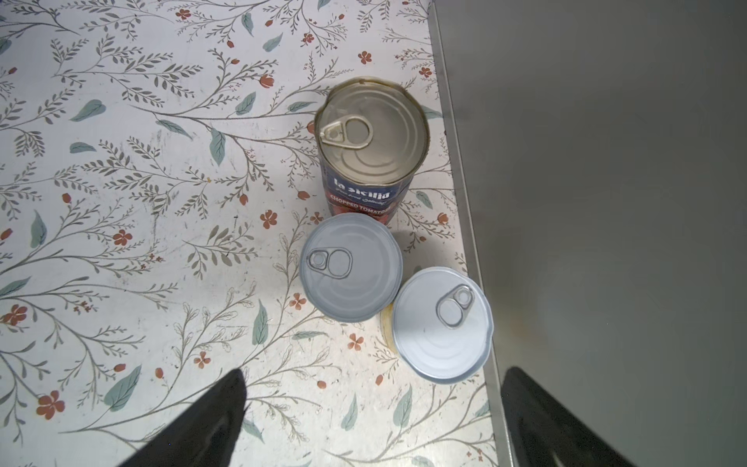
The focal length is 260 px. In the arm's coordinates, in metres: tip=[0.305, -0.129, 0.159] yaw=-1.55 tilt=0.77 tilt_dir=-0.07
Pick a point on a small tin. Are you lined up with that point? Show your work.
Small tin: pixel (351, 255)
Where the gripper would land if lowered vertically: (356, 347)
Error right in the image ≈ -0.007 m
Error up in the image ≈ 0.064 m
Image right, in the arm's axes = (cos(yaw), sin(yaw)) = (cos(-1.55), sin(-1.55)) = (0.021, -1.000)
Image up, in the arm's axes = (-sin(yaw), cos(yaw)) = (1.000, 0.021)
Move = error right * image right + error up * image up = -0.007 * (0.021, -1.000) + 0.064 * (1.000, 0.021) = (0.064, 0.008) m
Goal = tip + move = (0.305, -0.129) + (0.064, 0.008) = (0.369, -0.121) m
Distance to move = sqrt(0.064^2 + 0.008^2) = 0.064 m
Lined up (within 0.02 m)? 0.064 >= 0.02, so no
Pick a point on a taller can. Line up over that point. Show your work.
Taller can: pixel (372, 135)
Where the gripper would land if lowered vertically: (356, 347)
Error right in the image ≈ 0.005 m
Error up in the image ≈ 0.126 m
Image right, in the arm's axes = (cos(yaw), sin(yaw)) = (cos(-1.55), sin(-1.55)) = (0.021, -1.000)
Image up, in the arm's axes = (-sin(yaw), cos(yaw)) = (1.000, 0.021)
Move = error right * image right + error up * image up = 0.005 * (0.021, -1.000) + 0.126 * (1.000, 0.021) = (0.126, -0.002) m
Goal = tip + move = (0.305, -0.129) + (0.126, -0.002) = (0.431, -0.131) m
Distance to move = sqrt(0.126^2 + (-0.002)^2) = 0.126 m
Lined up already (within 0.02 m)? 0.126 >= 0.02, so no
